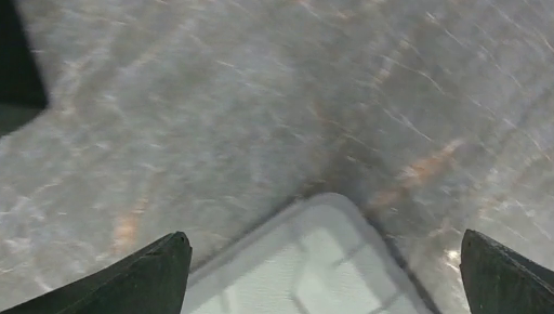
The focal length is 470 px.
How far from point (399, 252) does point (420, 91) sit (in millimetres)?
80

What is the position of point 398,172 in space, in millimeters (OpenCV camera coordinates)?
(60, 8, 226)

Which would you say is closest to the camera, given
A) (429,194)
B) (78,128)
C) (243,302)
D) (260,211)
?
(243,302)

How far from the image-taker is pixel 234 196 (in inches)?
9.76

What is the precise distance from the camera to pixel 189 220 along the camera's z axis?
0.255 m

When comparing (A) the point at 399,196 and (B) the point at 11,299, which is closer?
(A) the point at 399,196

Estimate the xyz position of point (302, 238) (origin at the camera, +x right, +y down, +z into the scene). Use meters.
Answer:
(0.011, 0.034, 0.193)

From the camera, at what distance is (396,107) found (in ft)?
0.736

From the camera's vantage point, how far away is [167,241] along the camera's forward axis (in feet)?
0.447

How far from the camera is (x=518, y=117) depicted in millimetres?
211

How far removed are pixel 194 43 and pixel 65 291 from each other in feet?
0.558

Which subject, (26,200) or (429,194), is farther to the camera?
(26,200)

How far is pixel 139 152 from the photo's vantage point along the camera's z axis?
0.259 meters

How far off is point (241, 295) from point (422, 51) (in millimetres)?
140

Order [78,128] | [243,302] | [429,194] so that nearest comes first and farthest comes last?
1. [243,302]
2. [429,194]
3. [78,128]

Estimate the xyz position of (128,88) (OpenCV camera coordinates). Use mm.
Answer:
(-77, -36, 258)

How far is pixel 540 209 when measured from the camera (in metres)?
0.210

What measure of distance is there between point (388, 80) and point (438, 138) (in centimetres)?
3.7

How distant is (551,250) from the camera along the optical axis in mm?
210

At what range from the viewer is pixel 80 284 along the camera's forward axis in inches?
4.09

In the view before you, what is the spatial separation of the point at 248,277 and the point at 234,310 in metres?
0.016

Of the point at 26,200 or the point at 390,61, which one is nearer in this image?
the point at 390,61

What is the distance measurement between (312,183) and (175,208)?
76mm
